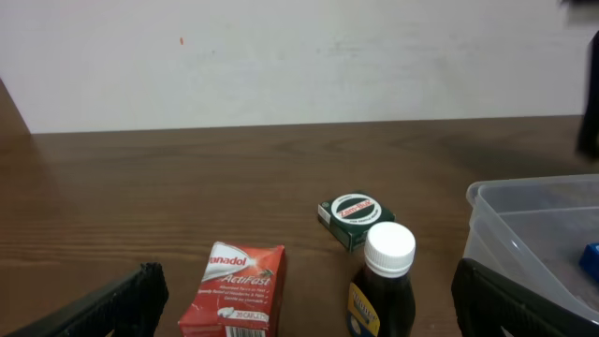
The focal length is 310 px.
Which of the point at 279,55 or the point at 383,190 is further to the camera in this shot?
the point at 279,55

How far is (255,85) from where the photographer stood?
59.3 centimetres

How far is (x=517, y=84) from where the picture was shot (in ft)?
1.883

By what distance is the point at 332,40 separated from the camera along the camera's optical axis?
0.546 m

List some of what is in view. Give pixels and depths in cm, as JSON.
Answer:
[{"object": "red packet", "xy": [234, 290], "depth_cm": 24.5}, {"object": "green box", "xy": [354, 217], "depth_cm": 33.6}, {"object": "bottle", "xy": [384, 280], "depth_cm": 18.8}]

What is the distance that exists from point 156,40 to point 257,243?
0.444 meters

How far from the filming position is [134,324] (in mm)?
81

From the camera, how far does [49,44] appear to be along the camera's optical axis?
56.7 cm

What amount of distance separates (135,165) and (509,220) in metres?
0.532

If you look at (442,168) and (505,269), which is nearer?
(505,269)

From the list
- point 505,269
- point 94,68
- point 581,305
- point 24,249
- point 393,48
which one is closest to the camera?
point 581,305

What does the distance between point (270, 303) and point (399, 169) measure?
304 millimetres

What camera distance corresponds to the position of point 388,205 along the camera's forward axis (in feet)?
1.287

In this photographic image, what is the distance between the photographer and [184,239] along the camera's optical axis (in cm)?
35.5

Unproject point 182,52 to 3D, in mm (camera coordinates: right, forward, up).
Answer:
(-223, 567, 218)

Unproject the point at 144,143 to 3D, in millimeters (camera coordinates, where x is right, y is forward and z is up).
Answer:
(-304, 584, 49)

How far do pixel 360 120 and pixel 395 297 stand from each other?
46.8cm

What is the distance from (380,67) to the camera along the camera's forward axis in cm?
56.7
